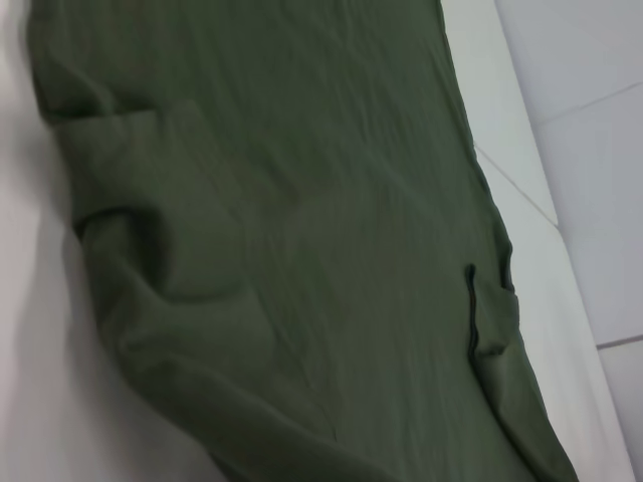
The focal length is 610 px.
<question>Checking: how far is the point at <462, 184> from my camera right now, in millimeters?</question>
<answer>Close to 589 mm.</answer>
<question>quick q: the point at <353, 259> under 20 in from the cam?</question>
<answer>yes</answer>
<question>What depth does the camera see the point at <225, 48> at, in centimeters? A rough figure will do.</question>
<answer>Maybe 32 cm.</answer>
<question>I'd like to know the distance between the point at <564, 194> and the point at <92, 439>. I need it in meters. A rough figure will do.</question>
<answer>Looks like 0.95 m.</answer>
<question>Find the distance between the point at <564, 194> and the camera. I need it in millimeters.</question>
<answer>About 997 mm.</answer>
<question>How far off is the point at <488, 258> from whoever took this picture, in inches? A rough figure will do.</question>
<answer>Depth: 23 in.</answer>
